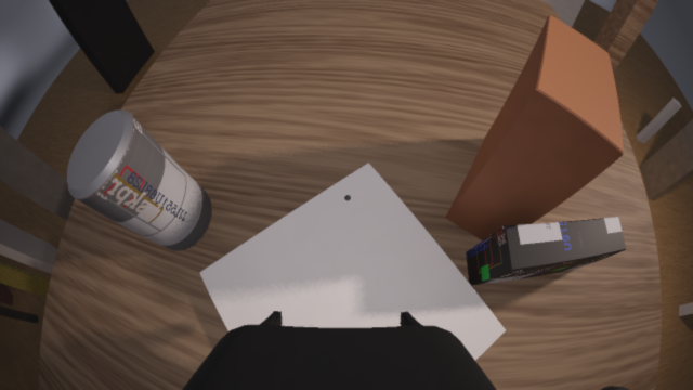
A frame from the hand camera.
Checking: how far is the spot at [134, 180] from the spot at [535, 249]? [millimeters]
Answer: ~244 millimetres.
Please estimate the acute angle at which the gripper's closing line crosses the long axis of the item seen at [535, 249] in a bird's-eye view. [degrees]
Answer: ~0°.
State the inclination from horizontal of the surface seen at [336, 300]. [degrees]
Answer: ~0°.
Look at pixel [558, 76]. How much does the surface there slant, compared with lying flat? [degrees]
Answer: ~0°.
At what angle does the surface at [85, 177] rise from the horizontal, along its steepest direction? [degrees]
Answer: ~0°.
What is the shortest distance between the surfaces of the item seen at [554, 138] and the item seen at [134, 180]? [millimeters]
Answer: ~201 millimetres.
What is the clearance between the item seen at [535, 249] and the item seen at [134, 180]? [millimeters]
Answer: ~218 millimetres.
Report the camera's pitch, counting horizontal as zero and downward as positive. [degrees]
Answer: ~65°.
